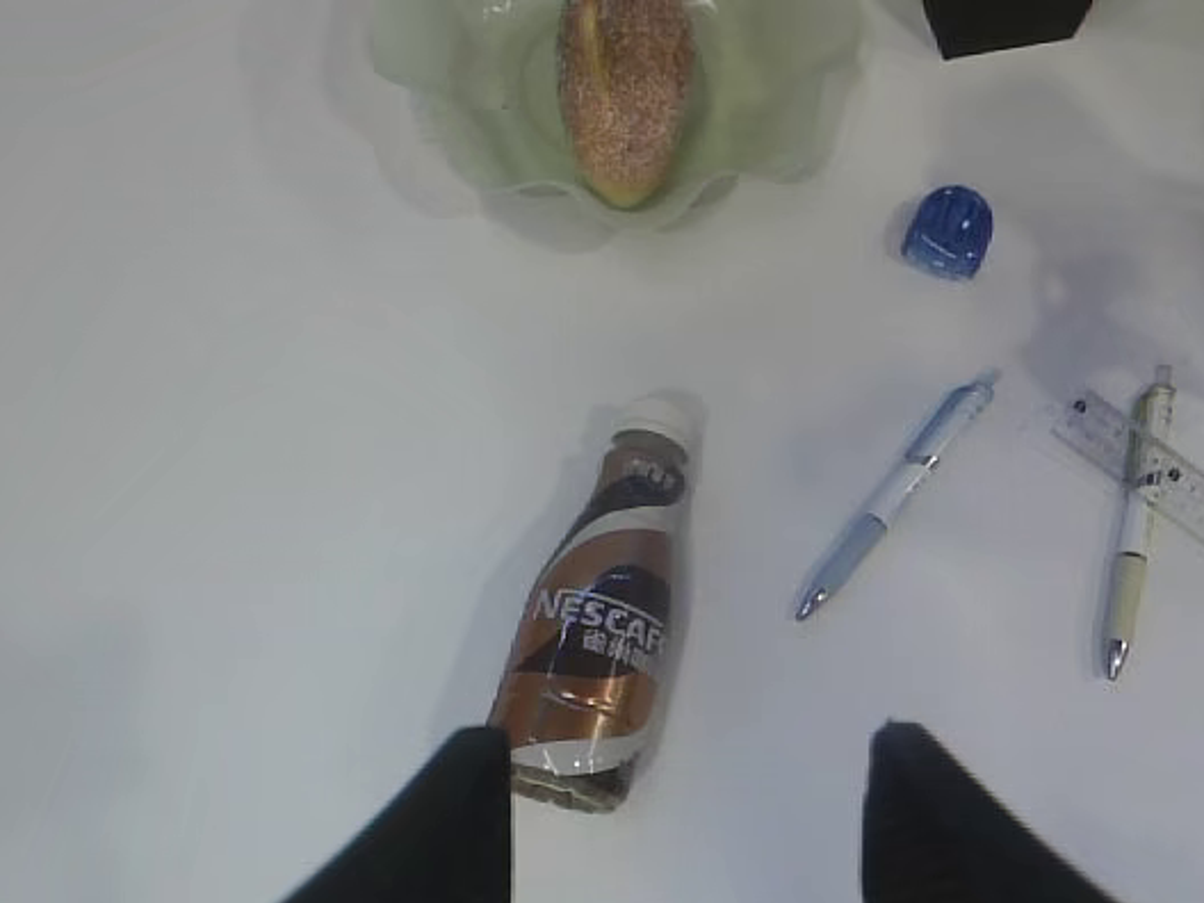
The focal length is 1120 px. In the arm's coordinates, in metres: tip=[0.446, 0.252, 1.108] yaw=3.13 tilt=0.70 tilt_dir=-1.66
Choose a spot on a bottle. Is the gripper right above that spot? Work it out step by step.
Bottle: at (587, 673)
Where the gripper would land: (617, 868)
Gap right in the picture ≈ -0.014 m
Gap up in the picture ≈ 0.065 m
Picture right, in the arm's axes = (cos(yaw), sin(yaw)) = (cos(3.13), sin(3.13)) = (-1.000, 0.012)
Picture up, in the arm's axes = (-sin(yaw), cos(yaw)) = (-0.012, -1.000)
Move = gap right × picture right + gap up × picture up = -0.014 × (-1.000, 0.012) + 0.065 × (-0.012, -1.000) = (0.013, -0.065) m
Target = tip + move = (0.446, 0.252) + (0.013, -0.065) = (0.459, 0.187) m
Length of the move = √(0.013² + (-0.065)²) = 0.066 m
Lined up (within 0.02 m)? 0.066 ≥ 0.02, so no
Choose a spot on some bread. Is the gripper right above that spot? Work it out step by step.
Bread: at (628, 51)
Where the gripper would land: (617, 868)
Gap right in the picture ≈ -0.004 m
Gap up in the picture ≈ 0.332 m
Picture right, in the arm's axes = (cos(yaw), sin(yaw)) = (cos(3.13), sin(3.13)) = (-1.000, 0.012)
Picture up, in the arm's axes = (-sin(yaw), cos(yaw)) = (-0.012, -1.000)
Move = gap right × picture right + gap up × picture up = -0.004 × (-1.000, 0.012) + 0.332 × (-0.012, -1.000) = (0.000, -0.332) m
Target = tip + move = (0.446, 0.252) + (0.000, -0.332) = (0.446, -0.080) m
Length of the move = √(0.000² + (-0.332)²) = 0.332 m
Lined up (within 0.02 m)? 0.332 ≥ 0.02, so no
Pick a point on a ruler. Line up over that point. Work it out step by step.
Ruler: at (1180, 491)
Where the gripper would land: (617, 868)
Gap right in the picture ≈ 0.241 m
Gap up in the picture ≈ 0.159 m
Picture right, in the arm's axes = (cos(yaw), sin(yaw)) = (cos(3.13), sin(3.13)) = (-1.000, 0.012)
Picture up, in the arm's axes = (-sin(yaw), cos(yaw)) = (-0.012, -1.000)
Move = gap right × picture right + gap up × picture up = 0.241 × (-1.000, 0.012) + 0.159 × (-0.012, -1.000) = (-0.243, -0.156) m
Target = tip + move = (0.446, 0.252) + (-0.243, -0.156) = (0.203, 0.096) m
Length of the move = √((-0.243)² + (-0.156)²) = 0.289 m
Lined up before moving (within 0.02 m)? 0.289 ≥ 0.02, so no
